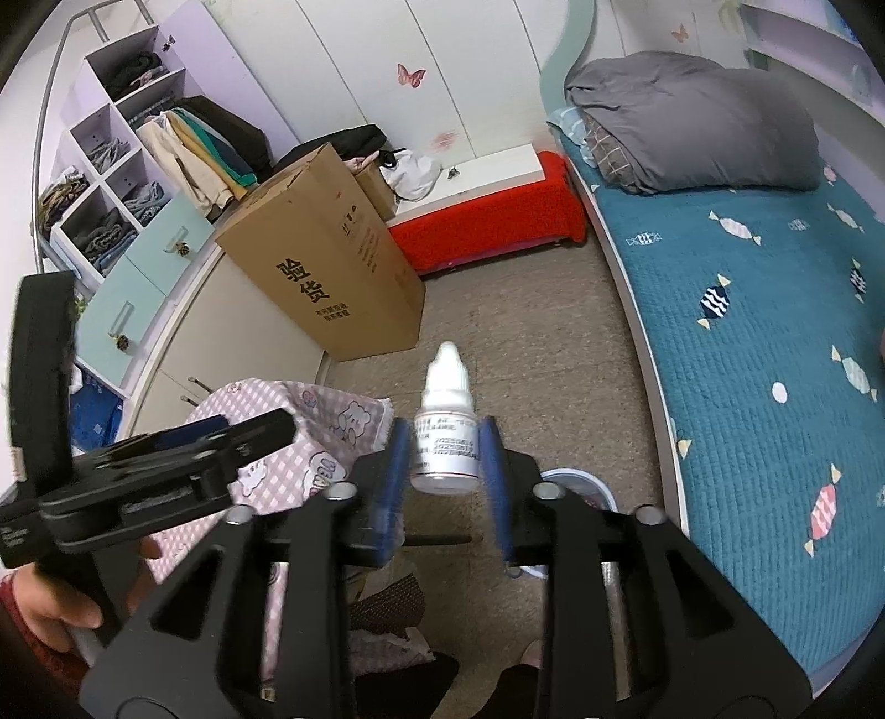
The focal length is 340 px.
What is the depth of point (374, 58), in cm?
104.9
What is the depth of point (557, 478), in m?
0.694
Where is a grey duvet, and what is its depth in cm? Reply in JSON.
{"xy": [690, 120], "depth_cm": 60.4}
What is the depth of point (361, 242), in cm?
115.7
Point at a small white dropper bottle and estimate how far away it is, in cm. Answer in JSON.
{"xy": [447, 428], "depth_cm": 11.6}
